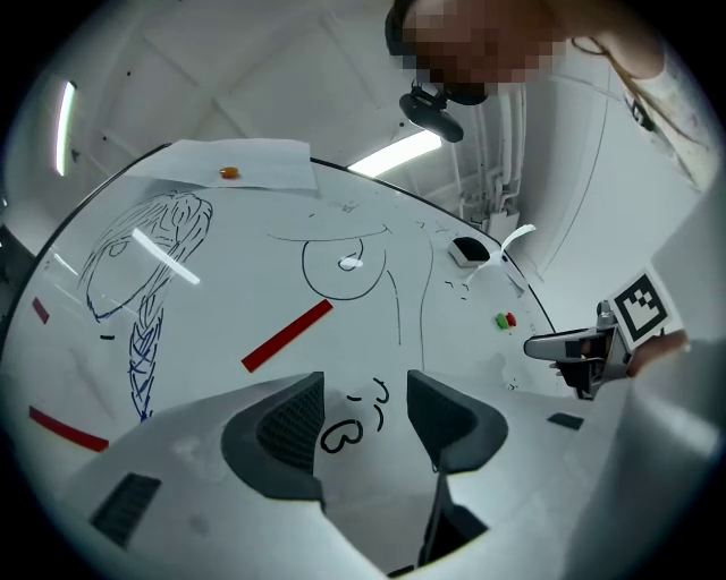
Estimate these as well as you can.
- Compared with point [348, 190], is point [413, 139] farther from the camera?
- yes
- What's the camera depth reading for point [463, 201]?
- The depth of point [463, 201] is 172.4 centimetres.
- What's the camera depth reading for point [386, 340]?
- By my estimate, point [386, 340] is 14.7 centimetres from the camera.
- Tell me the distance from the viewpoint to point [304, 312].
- Along the camera's viewing axis, point [304, 312] is 13.2 centimetres out.
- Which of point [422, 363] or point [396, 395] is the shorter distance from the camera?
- Comparing how far point [422, 363] and point [396, 395] are from the camera, the nearer is point [396, 395].
